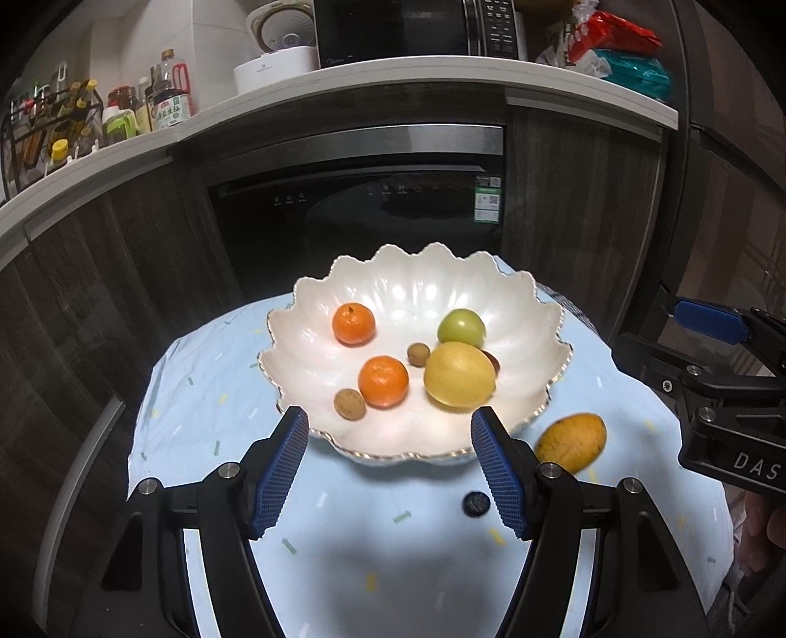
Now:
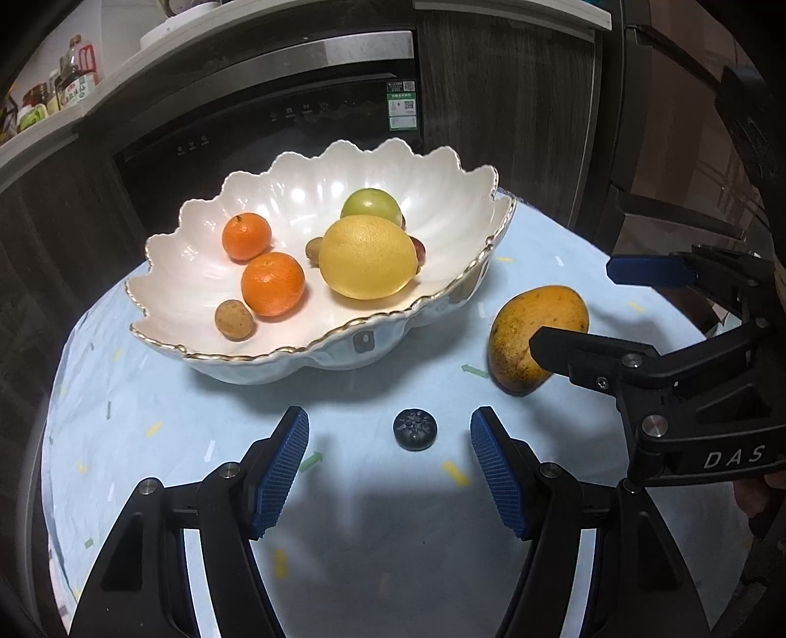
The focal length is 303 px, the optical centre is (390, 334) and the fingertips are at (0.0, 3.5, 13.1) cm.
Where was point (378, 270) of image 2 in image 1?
[469, 392]
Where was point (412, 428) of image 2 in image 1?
[475, 504]
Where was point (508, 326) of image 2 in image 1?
[549, 443]
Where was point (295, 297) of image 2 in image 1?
[401, 395]
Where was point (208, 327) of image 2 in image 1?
[325, 404]
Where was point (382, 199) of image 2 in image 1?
[472, 320]
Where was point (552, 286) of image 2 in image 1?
[586, 414]
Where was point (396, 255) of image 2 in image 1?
[483, 384]
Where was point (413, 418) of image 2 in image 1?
[477, 497]
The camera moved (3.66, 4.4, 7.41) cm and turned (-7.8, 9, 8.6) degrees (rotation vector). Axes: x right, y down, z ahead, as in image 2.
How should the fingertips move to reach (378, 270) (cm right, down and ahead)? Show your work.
Match in image 1: (469, 392)
Lens distortion: small
With the camera's turn undone = (469, 392) rotated by (7.8, -9, -8.6) degrees = (423, 341)
Parallax in y = 341 − 270 = 71 px
Pixels from centre = 341 − 334 = 7 px
Depth = (focal length × move down − pixels from centre × move ahead) / parallax = (303 × 4.4 − 7 × 7.41) / 71 = (1333.2 − 51.87) / 71 = 1281.33 / 71 = 18.0 cm
Right of the camera = (x − centre x) × depth / focal length = (378 − 390) × 18.0 / 303 = -0.7 cm
Down from the camera = (y − centre y) × depth / focal length = (270 − 334) × 18.0 / 303 = -3.8 cm
Offset = (right, down, depth) − fingertips = (-0.7, -3.8, 18.0) − (0.0, 3.5, 13.1) = (-0.7, -7.3, 4.9) cm
Between the fingers? no
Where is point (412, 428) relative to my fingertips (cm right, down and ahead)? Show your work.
Match in image 1: (475, 504)
Lens distortion: too large to triangulate
Depth ≈ 14.0 cm
Right of the camera ≈ 1.1 cm
Down from the camera ≈ 4.5 cm
Offset = (right, down, depth) − fingertips = (1.1, 4.5, 14.0) − (0.0, 3.5, 13.1) = (1.1, 1.0, 0.9) cm
Between the fingers? maybe
